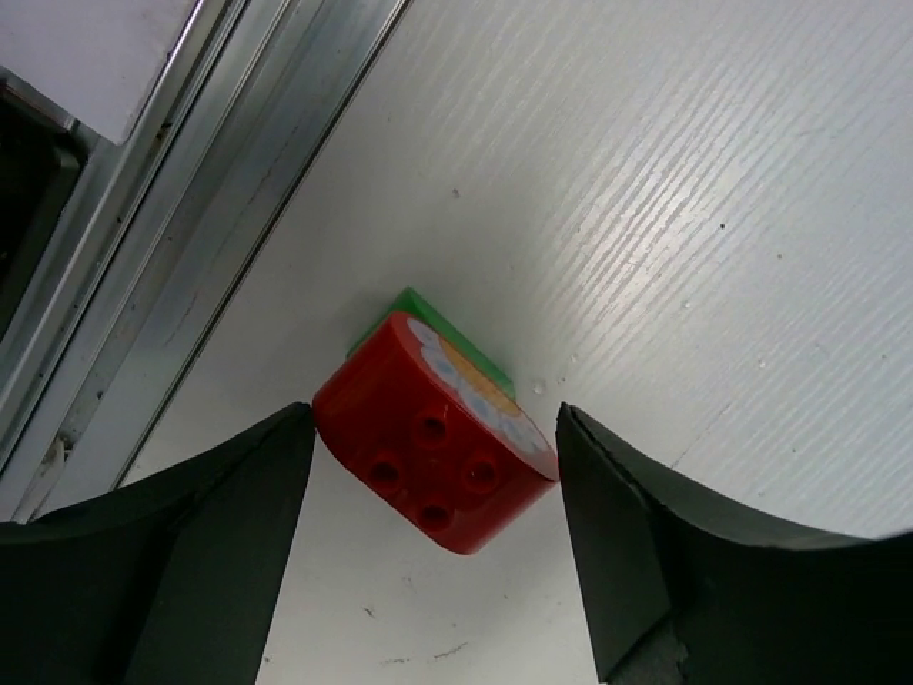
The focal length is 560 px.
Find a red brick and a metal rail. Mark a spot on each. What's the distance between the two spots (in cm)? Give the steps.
Red brick: pixel (428, 471), depth ≈ 13.4 cm
Metal rail: pixel (214, 171), depth ≈ 17.5 cm
Difference across the image ≈ 11.0 cm
Depth difference = 17.5 - 13.4 = 4.1 cm
Distance = √(difference across the image² + depth difference²) = √(11.0² + 4.1²) = 11.7 cm
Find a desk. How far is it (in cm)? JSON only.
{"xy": [685, 214], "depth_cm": 16.9}
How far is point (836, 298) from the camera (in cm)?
17.4
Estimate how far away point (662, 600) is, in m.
0.072
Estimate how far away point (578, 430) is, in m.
0.122
